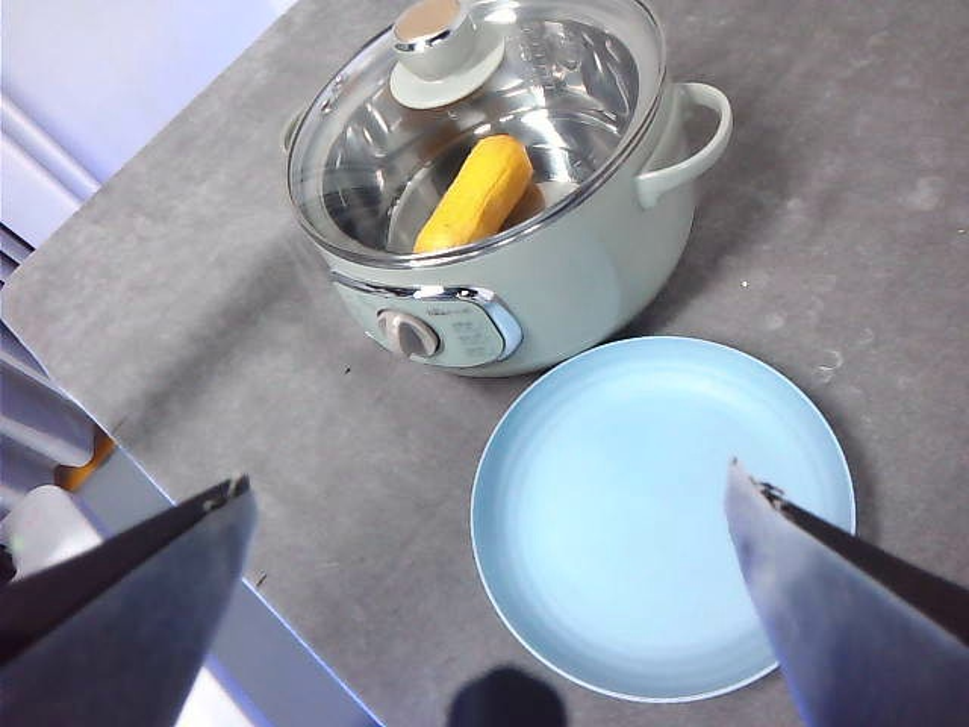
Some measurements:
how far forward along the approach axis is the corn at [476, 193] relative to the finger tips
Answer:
About 33.8 cm along the axis.
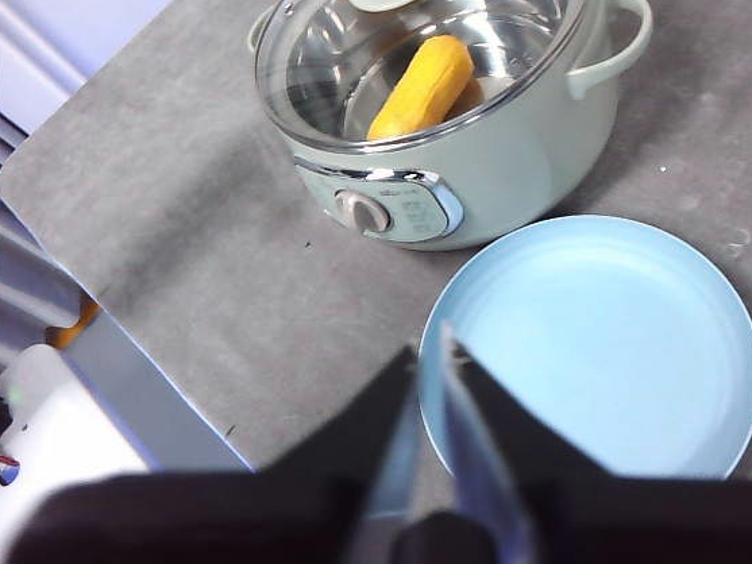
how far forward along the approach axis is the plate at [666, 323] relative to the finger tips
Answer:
About 21.4 cm along the axis.
